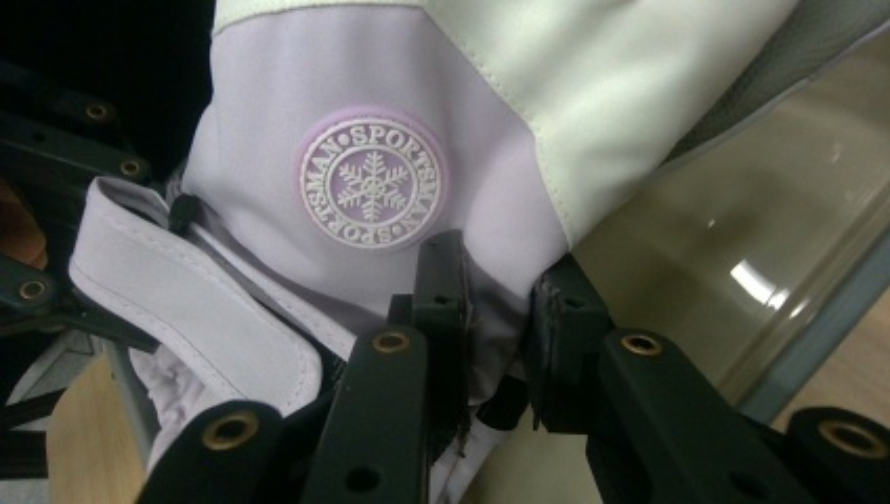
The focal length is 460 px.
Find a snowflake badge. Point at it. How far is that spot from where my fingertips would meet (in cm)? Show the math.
Where the fingertips would meet: pixel (480, 278), depth ≈ 11.2 cm
Snowflake badge: pixel (372, 183), depth ≈ 9.2 cm
Forward = object depth - fingertip depth = 9.2 - 11.2 = -2.0 cm
Right of the fingertips ≈ -2.3 cm
Down from the fingertips ≈ -2.0 cm
Distance = √(forward² + right² + down²) = √((-2.0)² + (-2.3)² + (-2.0)²) = 3.6 cm
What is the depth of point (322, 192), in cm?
9.3
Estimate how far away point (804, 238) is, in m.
0.158
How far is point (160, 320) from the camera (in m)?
0.112
